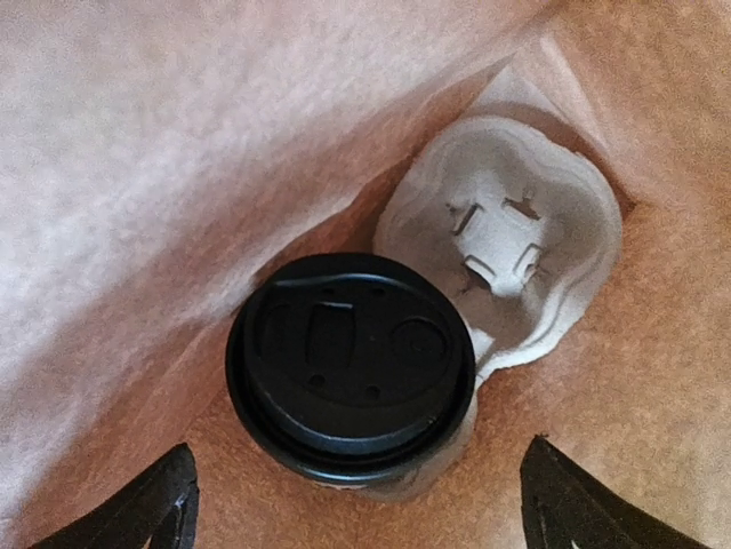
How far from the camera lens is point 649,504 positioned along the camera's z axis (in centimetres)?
7.6

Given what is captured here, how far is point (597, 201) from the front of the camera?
15.3 centimetres

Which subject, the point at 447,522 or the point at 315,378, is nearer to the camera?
the point at 315,378

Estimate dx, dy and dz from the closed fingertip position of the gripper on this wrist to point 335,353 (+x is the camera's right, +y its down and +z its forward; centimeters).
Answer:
(-0.7, -2.7, 2.5)

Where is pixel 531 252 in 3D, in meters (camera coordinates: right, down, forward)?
(0.093, -0.010, 0.194)

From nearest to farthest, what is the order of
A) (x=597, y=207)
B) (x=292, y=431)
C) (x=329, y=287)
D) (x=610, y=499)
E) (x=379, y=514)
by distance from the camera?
(x=610, y=499) < (x=292, y=431) < (x=329, y=287) < (x=597, y=207) < (x=379, y=514)

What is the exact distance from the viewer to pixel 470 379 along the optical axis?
0.418ft

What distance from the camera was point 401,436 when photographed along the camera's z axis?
110mm

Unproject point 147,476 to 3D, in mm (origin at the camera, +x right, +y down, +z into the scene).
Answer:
(-47, 47, 73)

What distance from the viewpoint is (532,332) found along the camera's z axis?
0.161 m

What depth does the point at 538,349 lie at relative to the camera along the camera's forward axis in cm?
15.8

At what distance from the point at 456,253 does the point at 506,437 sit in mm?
97

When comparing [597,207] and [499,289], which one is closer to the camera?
[597,207]

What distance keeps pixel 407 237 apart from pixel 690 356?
140 millimetres

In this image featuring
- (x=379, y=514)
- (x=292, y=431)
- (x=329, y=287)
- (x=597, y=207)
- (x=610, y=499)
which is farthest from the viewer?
(x=379, y=514)

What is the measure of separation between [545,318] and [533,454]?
0.083 m

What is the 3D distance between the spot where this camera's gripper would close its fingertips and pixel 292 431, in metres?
0.024

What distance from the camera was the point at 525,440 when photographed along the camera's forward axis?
0.146 metres

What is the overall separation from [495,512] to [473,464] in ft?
0.121

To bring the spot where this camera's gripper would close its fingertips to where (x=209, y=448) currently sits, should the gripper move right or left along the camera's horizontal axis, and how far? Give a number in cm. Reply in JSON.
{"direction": "left", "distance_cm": 7.3}

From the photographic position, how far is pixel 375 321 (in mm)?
126

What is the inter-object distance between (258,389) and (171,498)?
0.041 m

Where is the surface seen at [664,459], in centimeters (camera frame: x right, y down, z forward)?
(9.2, 5.6, 8.3)

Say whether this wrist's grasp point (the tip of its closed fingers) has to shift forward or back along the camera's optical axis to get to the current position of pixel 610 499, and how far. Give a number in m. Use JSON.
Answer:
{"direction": "back", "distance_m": 0.034}

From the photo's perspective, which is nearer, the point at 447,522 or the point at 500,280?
the point at 447,522

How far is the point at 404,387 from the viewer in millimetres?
116

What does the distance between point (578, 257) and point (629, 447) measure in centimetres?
8.9
